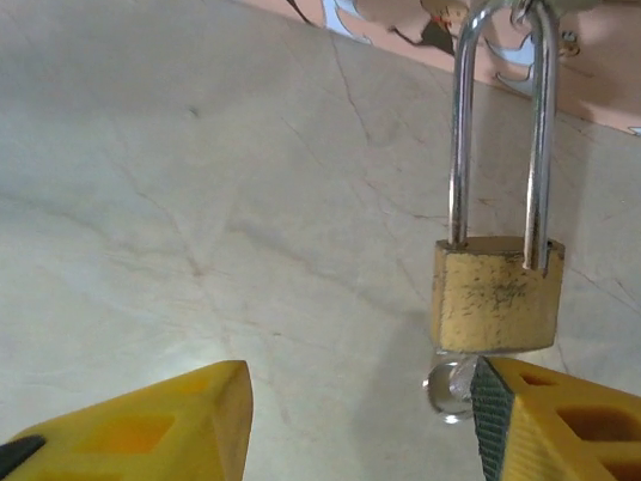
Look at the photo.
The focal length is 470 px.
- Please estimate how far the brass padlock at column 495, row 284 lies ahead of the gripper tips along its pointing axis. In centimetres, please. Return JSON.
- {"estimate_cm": 2.0}
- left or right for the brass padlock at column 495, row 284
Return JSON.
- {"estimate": "right"}
